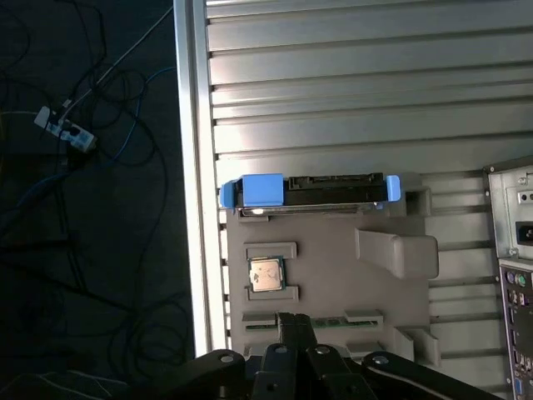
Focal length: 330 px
When rendering a z-buffer whose values increase with distance from the camera, which has the larger value, the disk or the processor chip at (266, 273)?
the processor chip

If this image were a map with north pointing down, which of the processor chip at (266, 273) or the disk would lie further north?
the processor chip

With depth measured from the camera, does `depth(the disk) < depth(the processor chip at (266, 273))` hold?
yes

